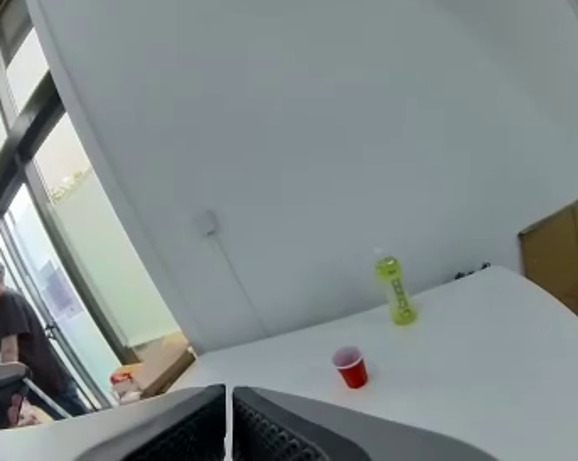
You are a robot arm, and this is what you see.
What depth would a depth sensor at the camera report for the point at x=415, y=211 (m)? Tell me briefly. -> The camera is 0.865 metres from the point at x=415, y=211.
Report the depth value at the point at x=83, y=387. Give it in m. Tell me briefly. -> Maybe 1.684 metres.
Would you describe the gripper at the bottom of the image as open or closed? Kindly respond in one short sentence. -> The gripper appears to be closed, or very nearly so.
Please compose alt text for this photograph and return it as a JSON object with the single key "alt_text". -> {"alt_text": "A tilted view from a robot gripper of a white table against a white wall, holding a red cup and a bottle of yellow-green liquid, with a cardboard box at the right and tall windows at the left."}
Now determine: the point at x=95, y=278 or the cup at pixel x=349, y=369, which is farther from the camera? Tell me briefly. -> Farther: the point at x=95, y=278
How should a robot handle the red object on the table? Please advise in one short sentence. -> The red cup should be grasped gently by its sides and kept upright, so that it is neither crushed nor spilled.
